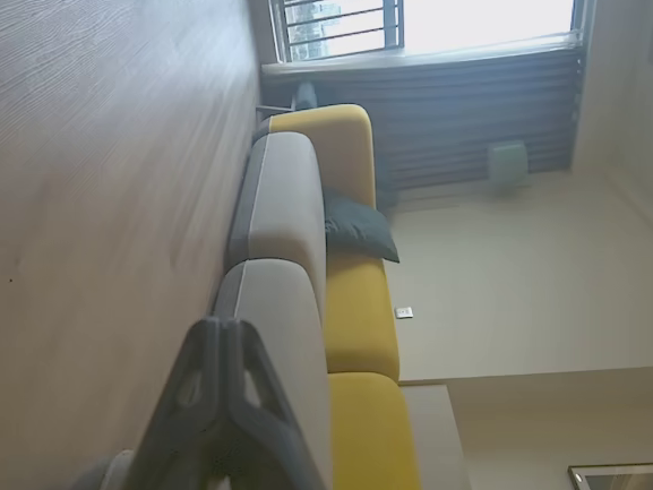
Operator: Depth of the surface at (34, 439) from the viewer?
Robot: It's roughly 78 centimeters from the lens.
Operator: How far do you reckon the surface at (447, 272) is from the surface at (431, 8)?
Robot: 181 centimeters
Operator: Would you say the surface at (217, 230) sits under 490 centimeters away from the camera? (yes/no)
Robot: Yes
